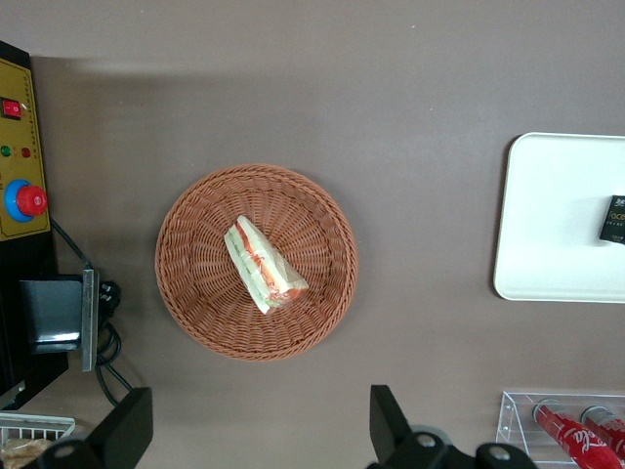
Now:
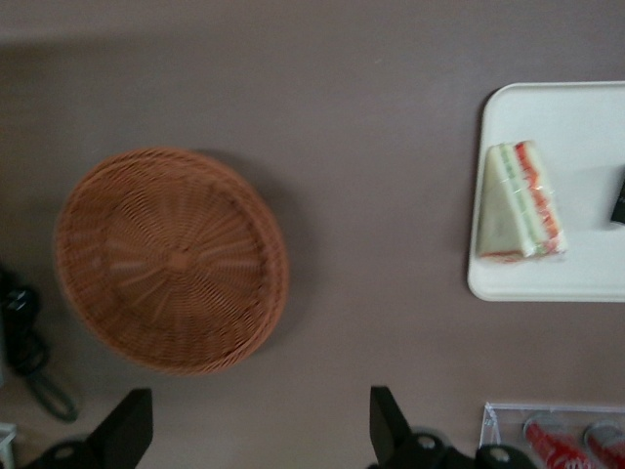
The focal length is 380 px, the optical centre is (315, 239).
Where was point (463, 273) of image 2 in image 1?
[490, 277]
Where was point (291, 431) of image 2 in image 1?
[339, 418]
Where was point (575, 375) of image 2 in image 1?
[575, 365]
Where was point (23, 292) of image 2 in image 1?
[110, 286]
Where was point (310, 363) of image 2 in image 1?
[361, 355]
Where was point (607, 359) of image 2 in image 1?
[599, 351]
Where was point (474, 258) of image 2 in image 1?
[498, 265]
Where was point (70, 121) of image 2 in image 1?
[175, 139]
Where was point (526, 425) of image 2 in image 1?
[536, 409]
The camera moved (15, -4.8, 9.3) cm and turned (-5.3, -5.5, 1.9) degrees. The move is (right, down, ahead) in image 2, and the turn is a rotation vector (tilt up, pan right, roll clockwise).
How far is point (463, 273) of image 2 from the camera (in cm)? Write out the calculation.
In image 1: (490, 277)
Lens distortion: small
Without the rotation = (490, 277) rotated by (5.3, 5.5, -1.9) degrees = (536, 236)
Shift in x = 536 − 463 = 73 px
Pixels from centre = 536 − 315 = 221 px
Depth = (focal length × move right − pixels from centre × move ahead) / shift = (380 × 15 − 221 × 9.3) / 73 = (5700 − 2055.3) / 73 = 3644.7 / 73 = 49.9 cm
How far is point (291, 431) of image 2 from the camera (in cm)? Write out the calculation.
In image 1: (339, 418)
Lens distortion: small
Without the rotation = (339, 418) rotated by (5.3, 5.5, -1.9) degrees = (380, 377)
Shift in x = 380 − 291 = 89 px
Pixels from centre = 380 − 315 = 65 px
Depth = (focal length × move right − pixels from centre × move ahead) / shift = (380 × 15 − 65 × 9.3) / 89 = (5700 − 604.5) / 89 = 5095.5 / 89 = 57.3 cm
